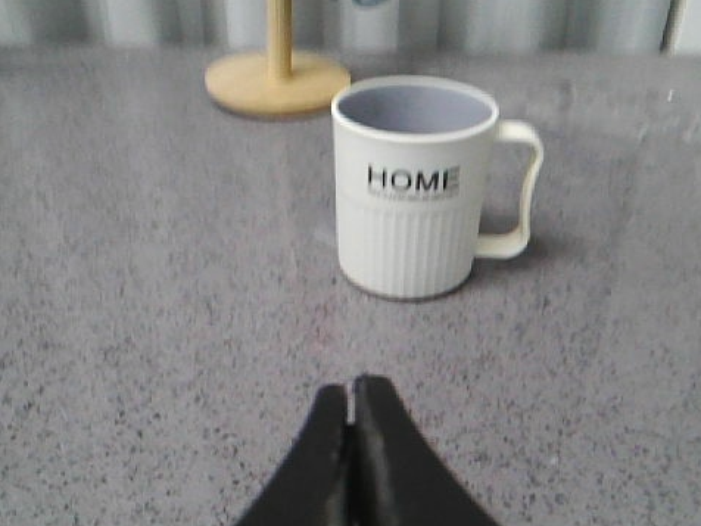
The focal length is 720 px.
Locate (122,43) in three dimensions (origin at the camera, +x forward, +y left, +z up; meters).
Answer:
(0.755, 0.238, 0.230)

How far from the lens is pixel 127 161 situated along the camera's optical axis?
20.00 inches

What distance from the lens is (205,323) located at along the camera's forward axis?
0.356 metres

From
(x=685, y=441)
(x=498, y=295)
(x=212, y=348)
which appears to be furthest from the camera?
(x=498, y=295)

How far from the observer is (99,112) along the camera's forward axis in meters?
0.581

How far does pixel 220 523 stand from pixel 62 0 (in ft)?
2.134

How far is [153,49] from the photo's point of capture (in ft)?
2.411

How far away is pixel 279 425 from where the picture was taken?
11.80 inches

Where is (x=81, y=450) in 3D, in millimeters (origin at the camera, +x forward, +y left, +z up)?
(289, 106, -73)

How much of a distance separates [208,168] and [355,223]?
0.180 metres

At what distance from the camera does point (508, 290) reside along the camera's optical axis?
1.246ft

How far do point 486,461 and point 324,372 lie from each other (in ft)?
0.271

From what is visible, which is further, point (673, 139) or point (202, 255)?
point (673, 139)

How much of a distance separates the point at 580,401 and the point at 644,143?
29.7 cm

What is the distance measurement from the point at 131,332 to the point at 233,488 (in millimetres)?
111

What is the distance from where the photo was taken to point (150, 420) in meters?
0.301

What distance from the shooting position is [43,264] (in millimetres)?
398

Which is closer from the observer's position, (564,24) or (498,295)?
(498,295)

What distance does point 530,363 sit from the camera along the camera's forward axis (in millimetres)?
331

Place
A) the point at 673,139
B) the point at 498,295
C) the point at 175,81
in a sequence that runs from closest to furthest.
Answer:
the point at 498,295, the point at 673,139, the point at 175,81

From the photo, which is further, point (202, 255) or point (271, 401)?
point (202, 255)

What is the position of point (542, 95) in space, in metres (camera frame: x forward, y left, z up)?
(0.626, -0.168, 0.147)

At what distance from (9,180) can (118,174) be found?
0.069 meters
